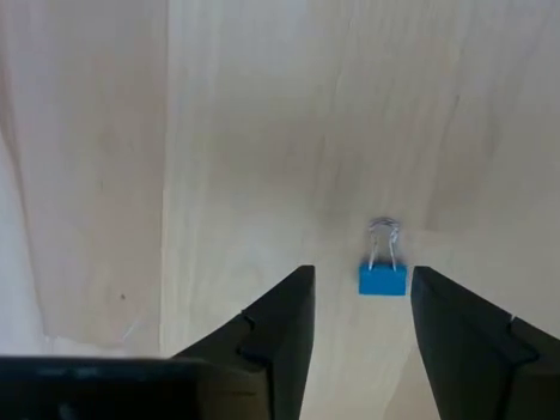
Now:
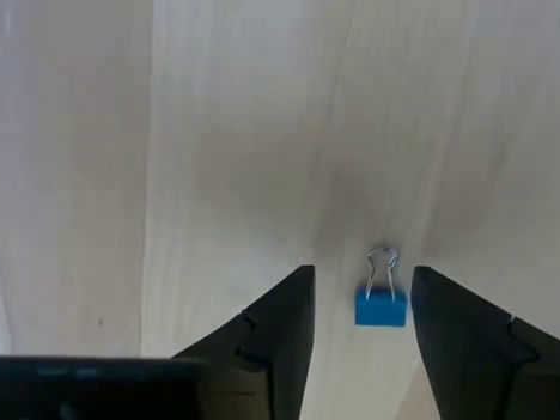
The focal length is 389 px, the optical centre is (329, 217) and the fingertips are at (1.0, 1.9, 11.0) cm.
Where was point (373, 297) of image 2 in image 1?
[375, 268]
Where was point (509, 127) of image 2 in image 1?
[501, 112]
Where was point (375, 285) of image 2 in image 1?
[377, 257]
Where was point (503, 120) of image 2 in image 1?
[495, 106]
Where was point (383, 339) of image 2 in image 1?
[385, 307]
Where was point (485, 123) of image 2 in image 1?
[478, 109]
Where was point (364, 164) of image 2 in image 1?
[365, 148]
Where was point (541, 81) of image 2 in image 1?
[530, 69]
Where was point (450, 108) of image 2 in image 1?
[446, 95]
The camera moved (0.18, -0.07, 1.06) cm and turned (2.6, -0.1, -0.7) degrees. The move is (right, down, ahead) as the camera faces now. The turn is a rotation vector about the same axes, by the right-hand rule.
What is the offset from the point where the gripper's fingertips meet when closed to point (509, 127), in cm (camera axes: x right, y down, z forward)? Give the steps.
Match in image 1: (501, 112)
Lens distortion: small
Without the rotation = (501, 112) rotated by (-2.6, 0.1, 0.7) degrees = (501, 133)
Disparity in x = 501 − 509 = -8 px, too small to triangulate
Depth by eye ≈ 10.3 cm
Right of the camera = (x − centre x) × depth / focal length = (509 − 329) × 10.3 / 389 = 4.8 cm
Down from the camera = (y − centre y) × depth / focal length = (127 − 217) × 10.3 / 389 = -2.4 cm
Offset = (right, down, depth) − fingertips = (4.8, -2.4, 10.3) − (1.0, 1.9, 11.0) = (3.8, -4.3, -0.7) cm
Is that point where the fingertips would close? no
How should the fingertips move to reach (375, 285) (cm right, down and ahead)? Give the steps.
Match in image 1: (377, 257)
Lens distortion: small
Without the rotation = (377, 257) rotated by (-2.6, 0.1, 0.7) degrees = (377, 276)
Disparity in y = 276 − 285 = -9 px, too small to triangulate
Depth by eye ≈ 12.6 cm
Right of the camera = (x − centre x) × depth / focal length = (375 − 329) × 12.6 / 389 = 1.5 cm
Down from the camera = (y − centre y) × depth / focal length = (285 − 217) × 12.6 / 389 = 2.2 cm
Offset = (right, down, depth) − fingertips = (1.5, 2.2, 12.6) − (1.0, 1.9, 11.0) = (0.5, 0.3, 1.6) cm
Is that point where the fingertips would close? maybe
